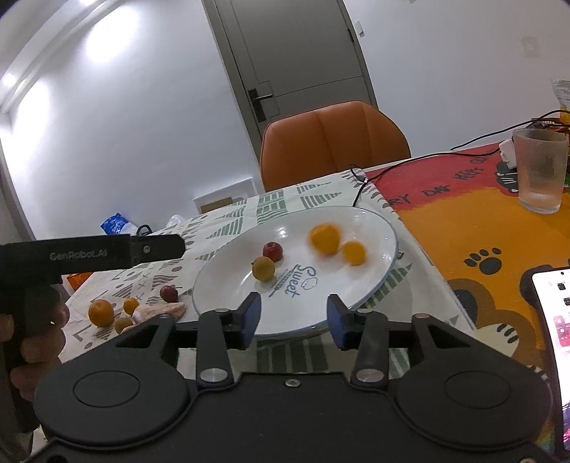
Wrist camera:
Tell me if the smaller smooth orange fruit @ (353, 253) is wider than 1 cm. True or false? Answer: true
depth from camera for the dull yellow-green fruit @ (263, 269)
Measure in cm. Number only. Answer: 27.7
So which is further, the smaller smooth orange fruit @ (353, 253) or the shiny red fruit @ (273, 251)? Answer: shiny red fruit
